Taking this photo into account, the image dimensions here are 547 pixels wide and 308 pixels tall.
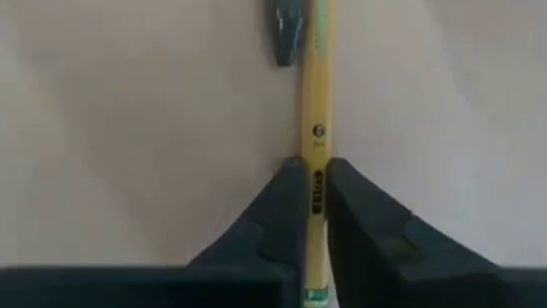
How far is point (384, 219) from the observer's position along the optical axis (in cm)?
7.6

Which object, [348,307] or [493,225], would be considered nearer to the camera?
[348,307]

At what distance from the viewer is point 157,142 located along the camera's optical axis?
84mm

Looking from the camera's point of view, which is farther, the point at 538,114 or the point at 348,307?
the point at 538,114

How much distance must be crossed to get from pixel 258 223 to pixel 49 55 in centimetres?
4.8

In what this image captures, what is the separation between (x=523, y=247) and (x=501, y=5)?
6.2 cm

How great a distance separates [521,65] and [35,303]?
0.108 metres

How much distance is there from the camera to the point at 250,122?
8.8 centimetres

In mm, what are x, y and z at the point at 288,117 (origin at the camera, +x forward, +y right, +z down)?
(90, 3, -8)

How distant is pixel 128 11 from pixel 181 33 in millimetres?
11

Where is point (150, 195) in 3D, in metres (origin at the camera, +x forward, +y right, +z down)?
(0.086, -0.024, 0.008)

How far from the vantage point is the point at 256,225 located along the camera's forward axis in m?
0.074

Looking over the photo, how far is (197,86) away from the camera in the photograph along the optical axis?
0.084 metres

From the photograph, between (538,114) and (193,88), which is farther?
(538,114)

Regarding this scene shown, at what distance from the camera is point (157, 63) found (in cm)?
8.1

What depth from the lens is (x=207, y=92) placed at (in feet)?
0.277

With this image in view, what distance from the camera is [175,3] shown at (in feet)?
0.261
